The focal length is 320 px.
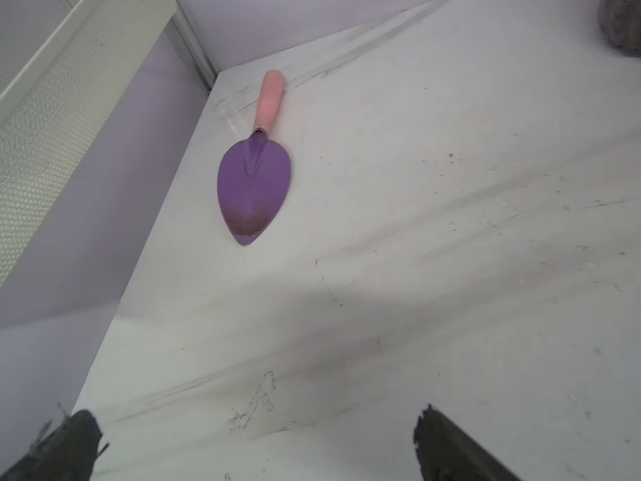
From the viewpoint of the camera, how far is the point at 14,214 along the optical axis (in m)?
0.144

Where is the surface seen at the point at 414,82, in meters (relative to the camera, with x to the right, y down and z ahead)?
(0.088, -0.144, 0.337)

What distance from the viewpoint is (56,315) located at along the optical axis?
0.843ft

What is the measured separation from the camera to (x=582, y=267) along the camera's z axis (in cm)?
20.6

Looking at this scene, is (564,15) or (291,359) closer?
(291,359)

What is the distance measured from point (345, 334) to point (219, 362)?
0.326 feet

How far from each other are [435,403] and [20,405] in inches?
12.79

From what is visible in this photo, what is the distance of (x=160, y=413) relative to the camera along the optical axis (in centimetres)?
22.6

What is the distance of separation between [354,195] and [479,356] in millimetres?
143

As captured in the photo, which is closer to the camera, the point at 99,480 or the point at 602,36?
the point at 99,480

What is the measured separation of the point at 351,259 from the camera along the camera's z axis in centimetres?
25.0

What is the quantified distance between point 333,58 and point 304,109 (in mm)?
86

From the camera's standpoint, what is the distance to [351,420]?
0.633 ft

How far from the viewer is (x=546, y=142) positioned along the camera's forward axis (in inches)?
10.07

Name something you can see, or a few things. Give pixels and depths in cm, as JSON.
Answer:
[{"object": "trowel", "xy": [254, 184], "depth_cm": 30.2}]

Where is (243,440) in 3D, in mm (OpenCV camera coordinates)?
(-52, 124, 201)

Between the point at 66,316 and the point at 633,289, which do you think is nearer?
the point at 633,289

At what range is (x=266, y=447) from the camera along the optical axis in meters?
0.196
